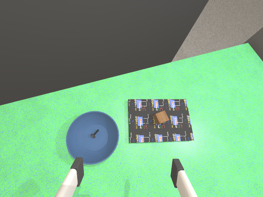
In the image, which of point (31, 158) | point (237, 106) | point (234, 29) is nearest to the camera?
point (31, 158)

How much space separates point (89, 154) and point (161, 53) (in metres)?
0.901

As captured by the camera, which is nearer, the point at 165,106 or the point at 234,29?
the point at 165,106

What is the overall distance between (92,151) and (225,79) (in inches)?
20.46

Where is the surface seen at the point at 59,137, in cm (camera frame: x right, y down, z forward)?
(-20.0, 11.0, 37.0)

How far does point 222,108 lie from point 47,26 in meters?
0.741

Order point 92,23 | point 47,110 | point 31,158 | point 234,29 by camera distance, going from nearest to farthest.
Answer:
point 31,158, point 47,110, point 92,23, point 234,29

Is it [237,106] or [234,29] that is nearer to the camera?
[237,106]

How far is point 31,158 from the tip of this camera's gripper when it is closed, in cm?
33.9

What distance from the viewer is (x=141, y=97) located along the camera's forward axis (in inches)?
17.14

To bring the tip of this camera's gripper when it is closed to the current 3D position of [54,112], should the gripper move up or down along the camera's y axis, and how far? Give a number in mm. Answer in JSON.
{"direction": "up", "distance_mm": 32}

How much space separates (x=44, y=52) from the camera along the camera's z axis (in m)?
0.657

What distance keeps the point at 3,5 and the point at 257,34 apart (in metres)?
0.936

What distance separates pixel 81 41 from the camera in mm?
672

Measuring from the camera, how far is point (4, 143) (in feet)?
1.155

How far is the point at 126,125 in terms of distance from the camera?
1.306ft

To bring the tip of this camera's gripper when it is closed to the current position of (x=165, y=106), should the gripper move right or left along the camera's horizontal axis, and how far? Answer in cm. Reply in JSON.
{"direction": "right", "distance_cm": 11.1}

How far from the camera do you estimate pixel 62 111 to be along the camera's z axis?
39.6 cm

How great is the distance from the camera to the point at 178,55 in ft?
4.508

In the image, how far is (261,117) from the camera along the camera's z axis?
0.449m

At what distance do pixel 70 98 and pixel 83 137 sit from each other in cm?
13.0

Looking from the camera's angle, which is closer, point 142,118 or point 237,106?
point 142,118

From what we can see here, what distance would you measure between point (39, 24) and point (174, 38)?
777 millimetres

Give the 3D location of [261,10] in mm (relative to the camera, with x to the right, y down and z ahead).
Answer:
(1745, -1177, 1776)

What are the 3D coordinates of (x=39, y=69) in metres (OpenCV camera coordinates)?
(-0.523, -0.164, 0.750)

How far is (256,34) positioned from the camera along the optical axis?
1.754ft

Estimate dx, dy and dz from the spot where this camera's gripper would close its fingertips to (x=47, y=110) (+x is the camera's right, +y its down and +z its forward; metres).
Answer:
(-0.245, -0.037, 0.252)
